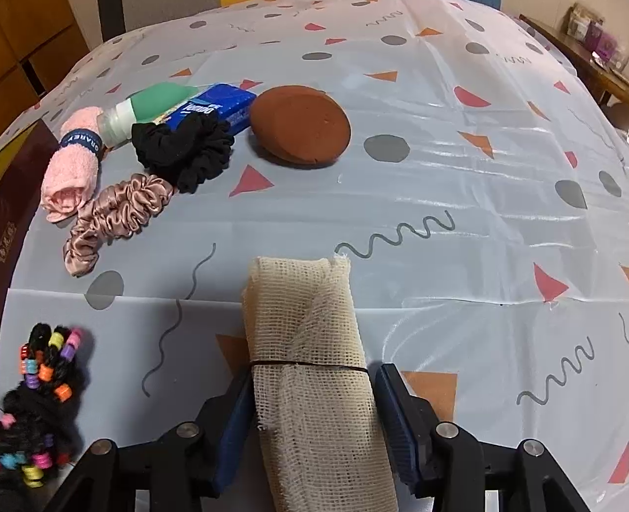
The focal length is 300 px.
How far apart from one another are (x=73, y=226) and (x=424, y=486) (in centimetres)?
22.5

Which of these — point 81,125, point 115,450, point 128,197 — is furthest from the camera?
point 81,125

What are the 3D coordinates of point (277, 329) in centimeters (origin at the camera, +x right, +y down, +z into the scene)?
(-1.3, 2.6, 10.4)

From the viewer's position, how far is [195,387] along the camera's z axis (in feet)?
0.39

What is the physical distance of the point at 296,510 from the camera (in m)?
0.07

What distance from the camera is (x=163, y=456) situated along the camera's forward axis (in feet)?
0.18

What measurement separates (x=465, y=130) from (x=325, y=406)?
215mm

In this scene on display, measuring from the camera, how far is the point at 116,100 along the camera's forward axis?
0.28m

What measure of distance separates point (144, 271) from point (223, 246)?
0.05 meters

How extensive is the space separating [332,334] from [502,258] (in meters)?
0.11

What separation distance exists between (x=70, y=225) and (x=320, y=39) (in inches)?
13.08

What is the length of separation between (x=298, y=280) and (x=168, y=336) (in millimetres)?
73

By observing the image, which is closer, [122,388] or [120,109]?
[122,388]

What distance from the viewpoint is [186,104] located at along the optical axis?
192 millimetres

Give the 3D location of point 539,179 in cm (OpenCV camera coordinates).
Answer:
(16.1, -6.1, 17.0)

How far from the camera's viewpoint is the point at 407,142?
192 mm

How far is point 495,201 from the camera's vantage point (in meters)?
0.16

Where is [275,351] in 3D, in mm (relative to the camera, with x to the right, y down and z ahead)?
(-14, 33, 100)

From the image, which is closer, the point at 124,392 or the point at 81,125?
the point at 124,392

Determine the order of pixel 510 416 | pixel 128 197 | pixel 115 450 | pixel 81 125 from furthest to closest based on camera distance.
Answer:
pixel 81 125
pixel 128 197
pixel 510 416
pixel 115 450

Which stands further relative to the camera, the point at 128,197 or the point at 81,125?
the point at 81,125

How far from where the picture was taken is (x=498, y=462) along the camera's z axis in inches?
2.27

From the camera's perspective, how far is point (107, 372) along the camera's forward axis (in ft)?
0.39
